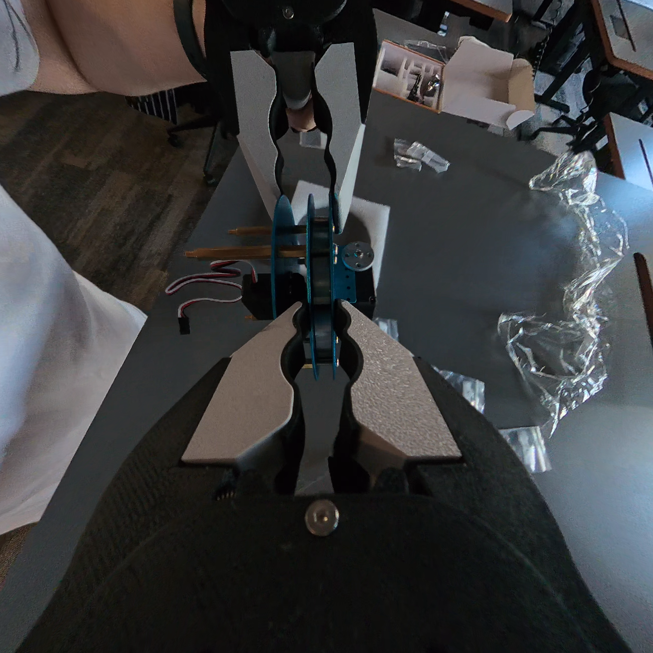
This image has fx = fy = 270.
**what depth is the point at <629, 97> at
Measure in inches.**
69.1 inches or so.

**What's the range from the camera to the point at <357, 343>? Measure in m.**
Depth: 0.101 metres.

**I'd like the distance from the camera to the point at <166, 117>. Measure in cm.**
The point at <166, 117> sits about 141.9 centimetres away.

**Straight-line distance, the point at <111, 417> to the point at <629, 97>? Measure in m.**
3.036 metres

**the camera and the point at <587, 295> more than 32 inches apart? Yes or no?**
No.

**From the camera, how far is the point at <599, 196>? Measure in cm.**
Looks like 43.6 centimetres.

